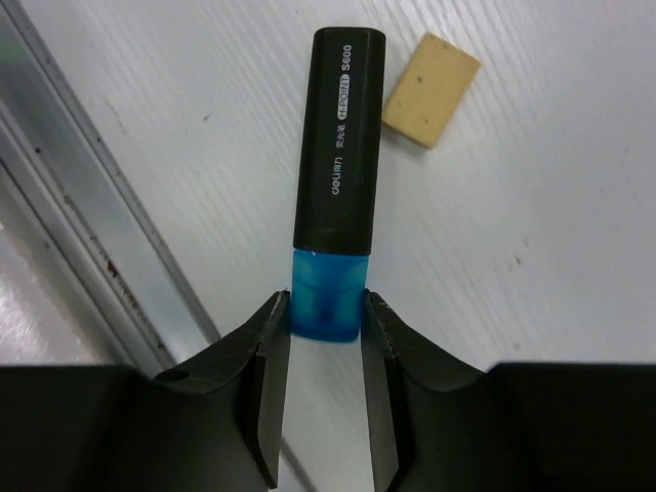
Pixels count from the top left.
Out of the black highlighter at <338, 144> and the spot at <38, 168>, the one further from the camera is the spot at <38, 168>.
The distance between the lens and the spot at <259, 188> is 15.6 centimetres.
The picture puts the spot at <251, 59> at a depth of 14.8 centimetres.
